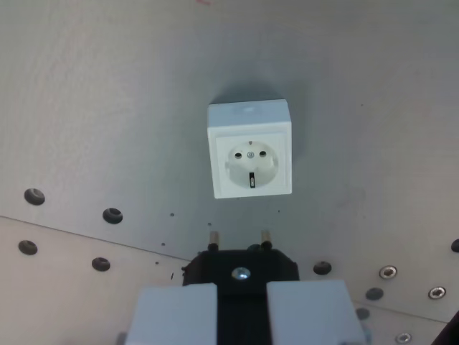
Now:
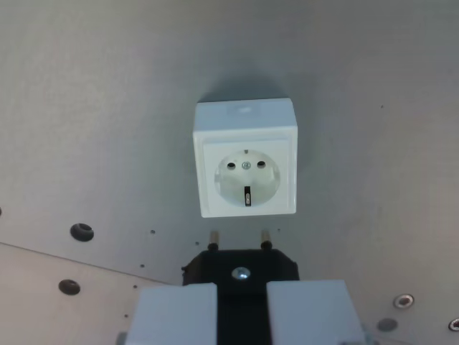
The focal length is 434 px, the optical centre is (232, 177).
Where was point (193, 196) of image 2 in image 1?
[206, 183]
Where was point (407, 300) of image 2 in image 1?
[391, 271]
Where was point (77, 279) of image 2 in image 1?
[107, 257]
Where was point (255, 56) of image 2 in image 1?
[256, 65]
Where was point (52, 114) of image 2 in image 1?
[90, 116]
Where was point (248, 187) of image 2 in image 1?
[252, 173]
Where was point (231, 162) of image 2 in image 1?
[238, 152]
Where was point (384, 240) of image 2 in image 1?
[369, 218]
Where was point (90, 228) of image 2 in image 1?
[119, 212]
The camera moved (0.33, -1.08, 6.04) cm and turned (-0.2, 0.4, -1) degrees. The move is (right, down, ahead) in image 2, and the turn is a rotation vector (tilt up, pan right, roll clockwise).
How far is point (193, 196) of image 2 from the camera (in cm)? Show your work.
In image 1: (206, 183)
Lens distortion: small
With the camera's turn undone = (206, 183) rotated by (0.2, -0.4, 1) degrees = (203, 181)
Shift in y = 181 - 196 = -15 px
Pixels from centre = 181 - 177 = 4 px
Depth = (focal length · move down - pixels from centre · move ahead) / shift = (434 · (-1.08) - 4 · 6.04) / (-15) = (-468.72 - 24.16) / (-15) = -492.88 / (-15) = 32.9 cm
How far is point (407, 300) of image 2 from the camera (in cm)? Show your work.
In image 1: (391, 271)
Lens distortion: small
With the camera's turn undone = (391, 271) rotated by (0.2, -0.4, 1) degrees = (386, 272)
Shift in y = 272 - 300 = -28 px
Pixels from centre = 272 - 177 = 95 px
Depth = (focal length · move down - pixels from centre · move ahead) / shift = (434 · (-1.08) - 95 · 6.04) / (-28) = (-468.72 - 573.8) / (-28) = -1042.52 / (-28) = 37.2 cm
